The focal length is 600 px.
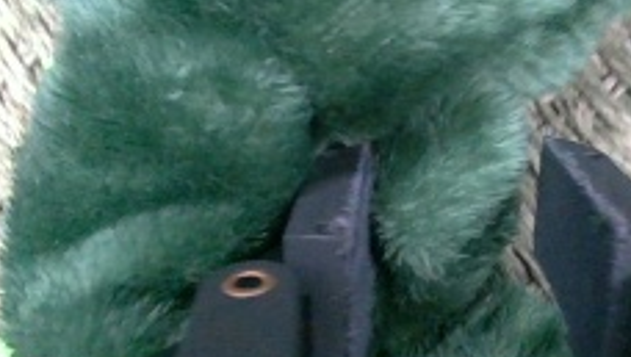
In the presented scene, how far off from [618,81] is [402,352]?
8.2 cm

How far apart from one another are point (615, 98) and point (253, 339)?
11.2cm

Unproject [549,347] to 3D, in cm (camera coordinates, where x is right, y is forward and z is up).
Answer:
(4.5, 11.2, -3.3)

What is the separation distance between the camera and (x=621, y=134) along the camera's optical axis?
13.3 centimetres

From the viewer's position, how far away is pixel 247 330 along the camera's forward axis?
2.50 inches

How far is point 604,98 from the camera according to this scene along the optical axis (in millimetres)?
135

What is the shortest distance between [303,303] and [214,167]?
0.031 meters

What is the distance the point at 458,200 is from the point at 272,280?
1.43 inches

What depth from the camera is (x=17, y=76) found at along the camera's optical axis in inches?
6.72

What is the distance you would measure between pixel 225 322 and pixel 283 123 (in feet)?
0.114

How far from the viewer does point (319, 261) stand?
75 millimetres

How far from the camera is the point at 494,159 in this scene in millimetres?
92

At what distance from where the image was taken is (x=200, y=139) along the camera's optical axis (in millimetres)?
91

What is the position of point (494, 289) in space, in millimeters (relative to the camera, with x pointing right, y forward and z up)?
(35, 116, -22)

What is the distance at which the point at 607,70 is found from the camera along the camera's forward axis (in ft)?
0.444

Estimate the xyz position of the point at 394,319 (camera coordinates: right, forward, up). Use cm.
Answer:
(1.5, 10.9, -2.6)

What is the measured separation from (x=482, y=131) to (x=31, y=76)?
129 millimetres

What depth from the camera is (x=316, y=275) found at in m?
0.075
